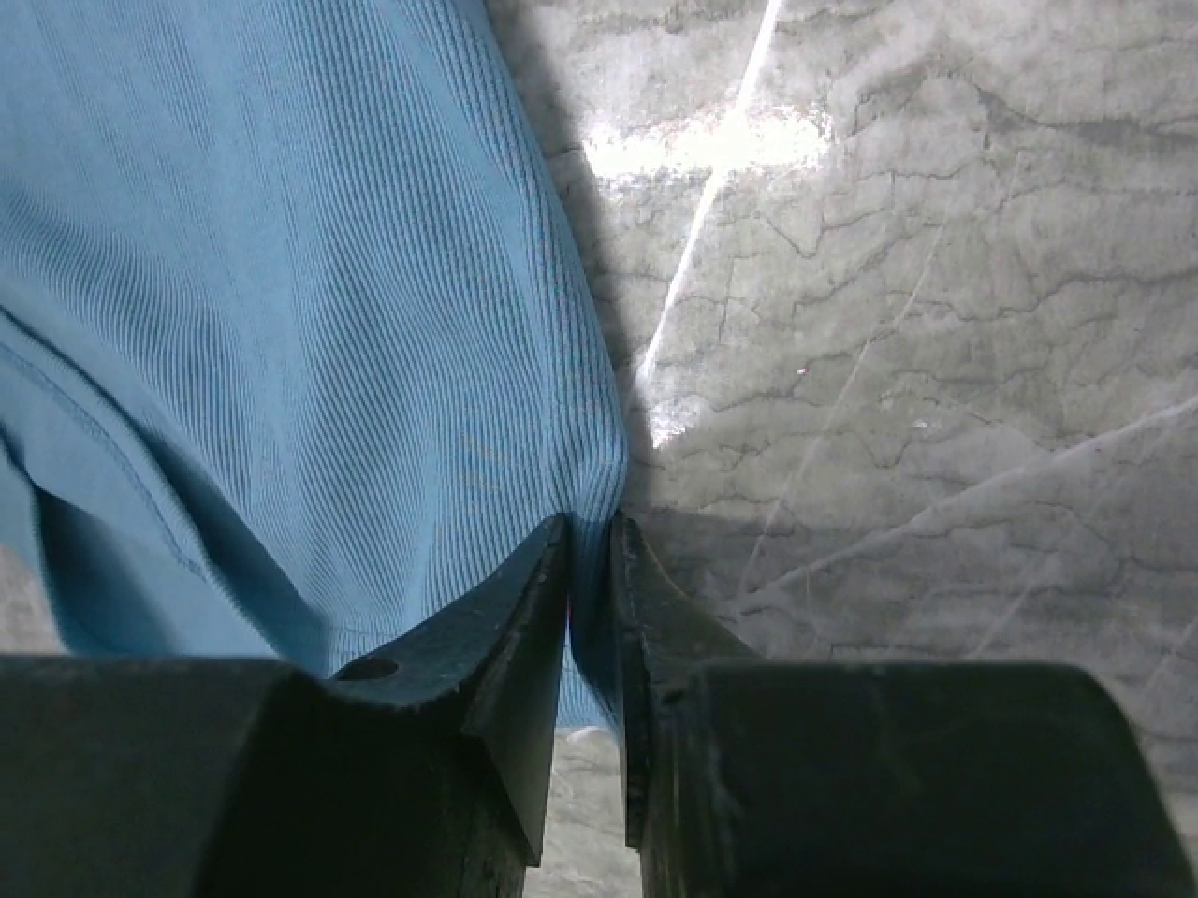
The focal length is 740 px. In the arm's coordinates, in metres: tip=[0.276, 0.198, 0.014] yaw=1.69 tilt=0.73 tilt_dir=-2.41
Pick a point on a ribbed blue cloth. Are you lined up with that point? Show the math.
Ribbed blue cloth: at (306, 373)
Going straight down, the gripper lands at: (588, 536)
Error right in the picture ≈ -0.077 m
Error up in the picture ≈ 0.026 m
Picture right, in the arm's axes = (cos(yaw), sin(yaw)) = (cos(1.69), sin(1.69)) = (-0.119, 0.993)
Picture up, in the arm's axes = (-sin(yaw), cos(yaw)) = (-0.993, -0.119)
Move = error right × picture right + error up × picture up = -0.077 × (-0.119, 0.993) + 0.026 × (-0.993, -0.119) = (-0.017, -0.080) m
Target = tip + move = (0.276, 0.198) + (-0.017, -0.080) = (0.259, 0.118) m
Length of the move = √((-0.017)² + (-0.080)²) = 0.082 m
Lined up (within 0.02 m)? 0.082 ≥ 0.02, so no
